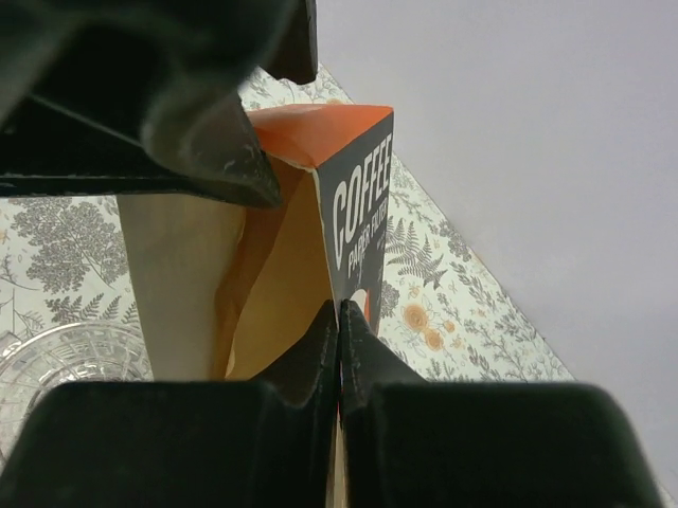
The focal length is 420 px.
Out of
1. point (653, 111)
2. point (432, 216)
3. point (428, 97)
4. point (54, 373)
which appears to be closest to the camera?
point (54, 373)

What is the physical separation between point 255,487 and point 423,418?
0.044 feet

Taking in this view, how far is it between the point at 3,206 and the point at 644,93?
71.2 centimetres

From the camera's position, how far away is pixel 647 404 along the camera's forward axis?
608 mm

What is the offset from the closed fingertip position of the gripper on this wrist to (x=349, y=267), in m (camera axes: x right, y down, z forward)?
(0.004, -0.016, 0.003)

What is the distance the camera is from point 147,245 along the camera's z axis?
122mm

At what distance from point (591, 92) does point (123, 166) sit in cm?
53.7

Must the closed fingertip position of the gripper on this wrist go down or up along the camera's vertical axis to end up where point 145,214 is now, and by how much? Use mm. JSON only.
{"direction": "up", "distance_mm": 32}

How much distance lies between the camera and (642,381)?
59.7 cm

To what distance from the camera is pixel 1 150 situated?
75mm

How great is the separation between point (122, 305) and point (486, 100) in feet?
1.746

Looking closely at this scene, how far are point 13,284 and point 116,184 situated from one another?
0.449m

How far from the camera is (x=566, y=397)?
32 mm

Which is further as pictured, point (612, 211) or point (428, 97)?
point (428, 97)

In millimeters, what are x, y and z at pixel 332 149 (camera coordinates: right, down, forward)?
(-3, -30, 116)

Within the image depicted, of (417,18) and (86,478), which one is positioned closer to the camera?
(86,478)

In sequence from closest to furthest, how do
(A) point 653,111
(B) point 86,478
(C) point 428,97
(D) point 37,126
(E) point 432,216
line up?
(B) point 86,478
(D) point 37,126
(A) point 653,111
(C) point 428,97
(E) point 432,216

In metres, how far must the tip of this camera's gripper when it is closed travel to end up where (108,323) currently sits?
0.398

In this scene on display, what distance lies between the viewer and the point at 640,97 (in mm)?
443

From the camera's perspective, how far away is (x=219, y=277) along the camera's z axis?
0.548ft

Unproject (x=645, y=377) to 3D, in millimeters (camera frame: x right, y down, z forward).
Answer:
(435, 171, 590)

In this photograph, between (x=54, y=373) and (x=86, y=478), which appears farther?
(x=54, y=373)

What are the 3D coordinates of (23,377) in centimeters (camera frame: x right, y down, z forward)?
(-31.3, 11.7, 40.2)

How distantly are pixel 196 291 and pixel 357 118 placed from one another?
0.092m

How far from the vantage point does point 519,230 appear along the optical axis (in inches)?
24.74

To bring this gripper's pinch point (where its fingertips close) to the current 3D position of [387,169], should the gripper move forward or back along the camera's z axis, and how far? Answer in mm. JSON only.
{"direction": "forward", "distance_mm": 62}

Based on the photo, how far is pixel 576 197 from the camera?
1.779ft
